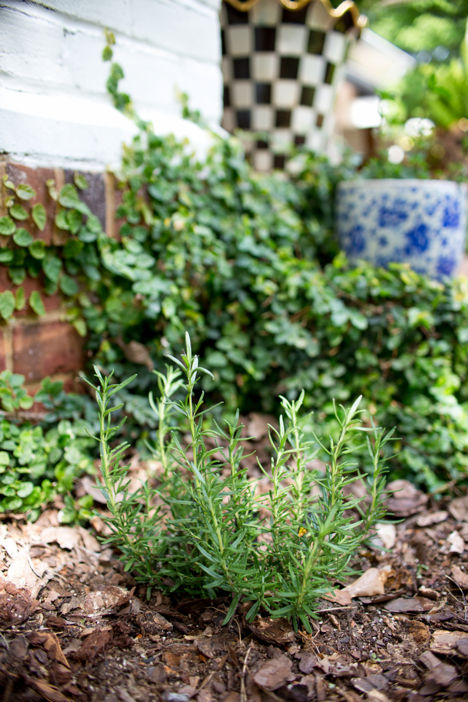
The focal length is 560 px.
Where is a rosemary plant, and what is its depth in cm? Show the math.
Pixel: (231, 511)
Opposite edges: (103, 471), (370, 534)
Size in pixels = sqrt((370 - 103)^2 + (534 - 471)^2) = 274 px
Physical size ≈ 23.4 cm
Depth = focal length * physical size / size in pixels = 560 * 23.4 / 274 = 47.8 cm
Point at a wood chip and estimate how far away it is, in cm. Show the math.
Pixel: (410, 605)
Opposite edges: (383, 606), (433, 604)
Size in pixels = sqrt((433 - 383)^2 + (606 - 604)^2) = 50 px
Physical size ≈ 4.6 cm
Depth = focal length * physical size / size in pixels = 560 * 4.6 / 50 = 51.5 cm
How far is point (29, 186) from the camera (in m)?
0.65
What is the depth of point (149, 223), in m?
0.79
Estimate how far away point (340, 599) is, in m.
0.52
